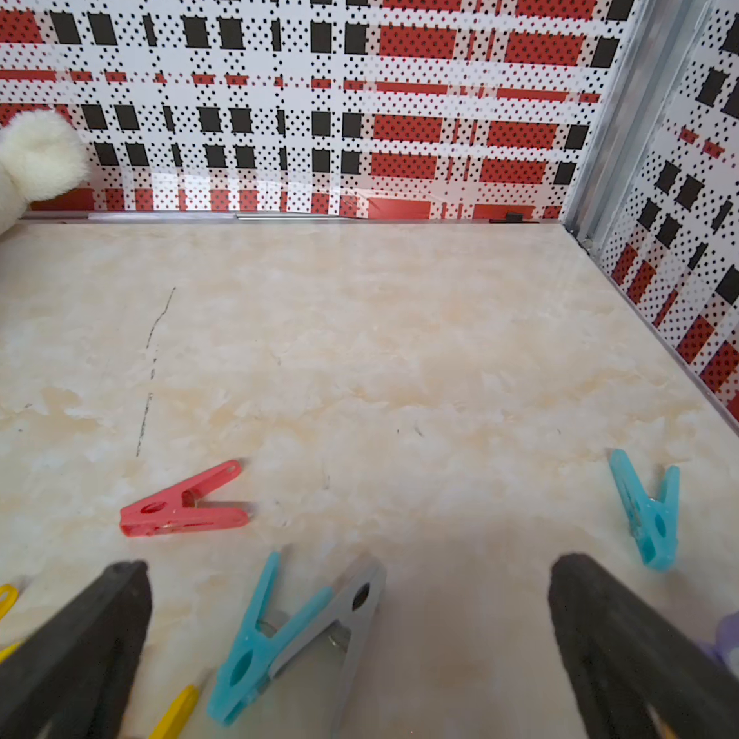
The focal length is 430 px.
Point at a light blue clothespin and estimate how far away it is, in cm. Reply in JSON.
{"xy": [652, 514], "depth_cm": 21.7}
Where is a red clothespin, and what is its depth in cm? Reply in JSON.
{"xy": [162, 514], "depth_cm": 20.6}
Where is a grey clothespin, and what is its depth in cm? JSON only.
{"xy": [351, 608], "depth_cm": 17.9}
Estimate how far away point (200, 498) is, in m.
0.221
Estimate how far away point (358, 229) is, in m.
0.424
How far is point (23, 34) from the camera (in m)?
0.376
